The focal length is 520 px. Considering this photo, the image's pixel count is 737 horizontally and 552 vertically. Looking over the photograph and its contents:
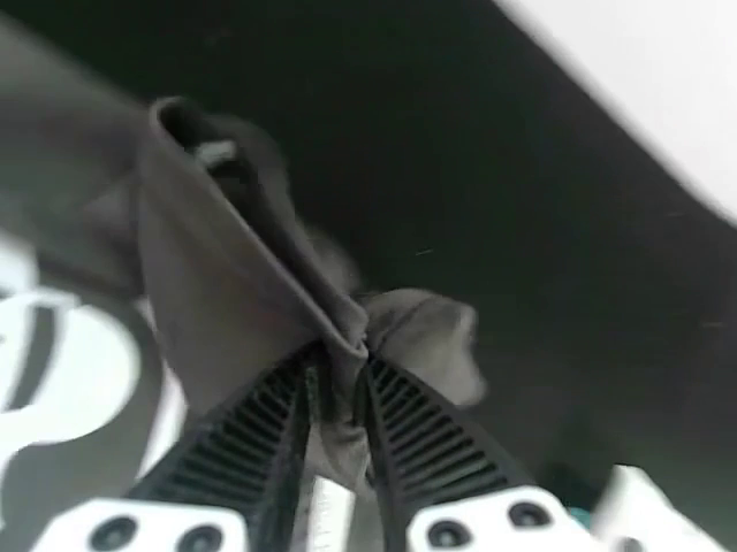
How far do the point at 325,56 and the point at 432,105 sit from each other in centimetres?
5.0

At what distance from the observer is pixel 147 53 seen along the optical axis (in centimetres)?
19.9

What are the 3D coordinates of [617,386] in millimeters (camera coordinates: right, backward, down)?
(110, -226, 51)

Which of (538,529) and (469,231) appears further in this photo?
(469,231)

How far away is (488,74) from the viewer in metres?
0.240

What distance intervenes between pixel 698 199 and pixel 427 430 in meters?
0.233

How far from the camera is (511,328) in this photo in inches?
8.56

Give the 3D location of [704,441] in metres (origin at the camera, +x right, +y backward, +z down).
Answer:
(0.152, -0.232, 0.077)

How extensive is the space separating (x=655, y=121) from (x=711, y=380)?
12.6 centimetres

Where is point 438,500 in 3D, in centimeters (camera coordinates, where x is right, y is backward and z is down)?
(1.2, -8.3, 3.7)

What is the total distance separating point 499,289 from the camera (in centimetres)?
22.0

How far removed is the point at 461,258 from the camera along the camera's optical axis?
0.715 ft

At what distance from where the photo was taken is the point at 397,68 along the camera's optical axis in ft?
0.748

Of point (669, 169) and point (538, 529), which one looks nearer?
point (538, 529)

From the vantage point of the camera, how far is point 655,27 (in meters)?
0.255

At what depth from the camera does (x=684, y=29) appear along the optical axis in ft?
0.834

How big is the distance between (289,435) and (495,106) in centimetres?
19.0

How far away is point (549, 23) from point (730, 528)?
24.3 centimetres

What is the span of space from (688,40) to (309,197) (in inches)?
8.05

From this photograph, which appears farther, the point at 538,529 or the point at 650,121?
the point at 650,121

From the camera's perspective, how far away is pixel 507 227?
0.227m
